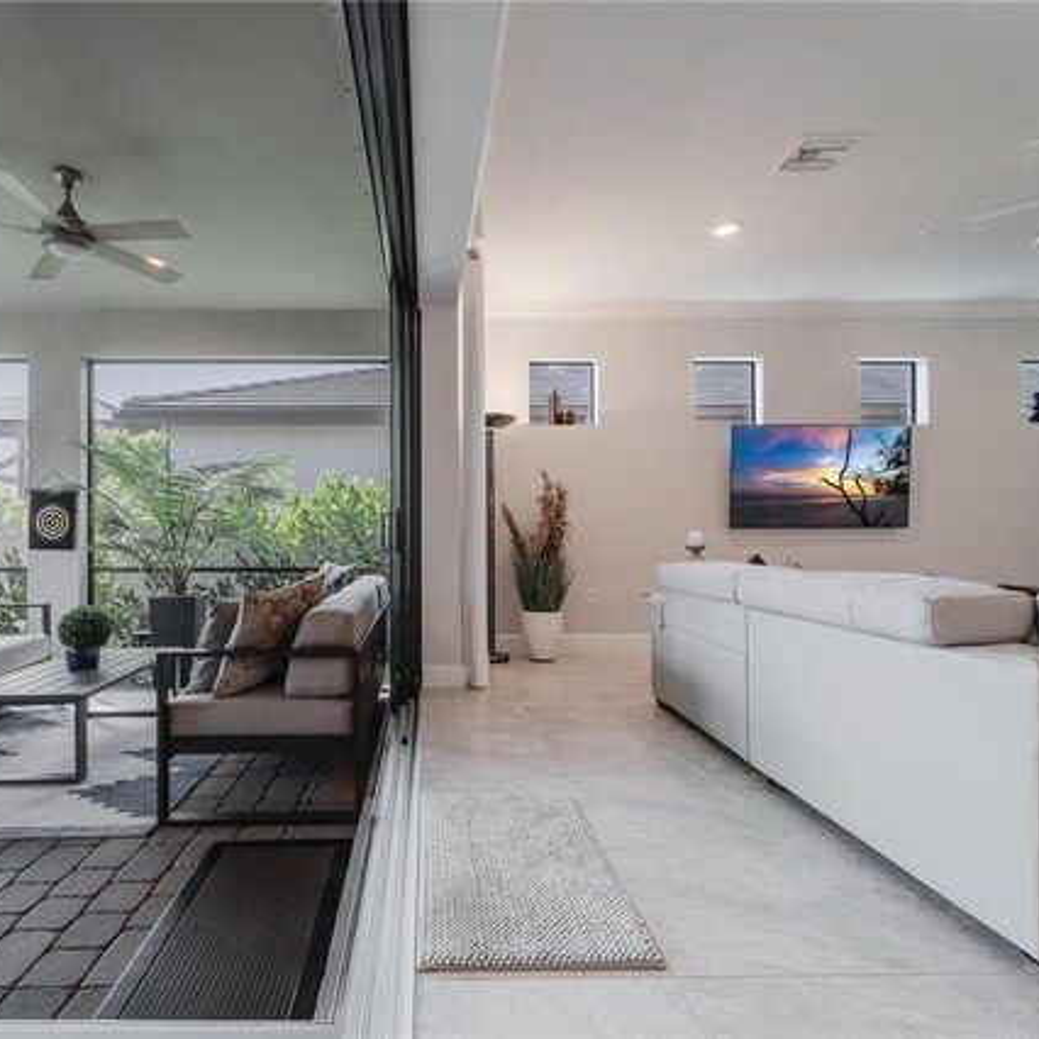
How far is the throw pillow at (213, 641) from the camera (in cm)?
269.3
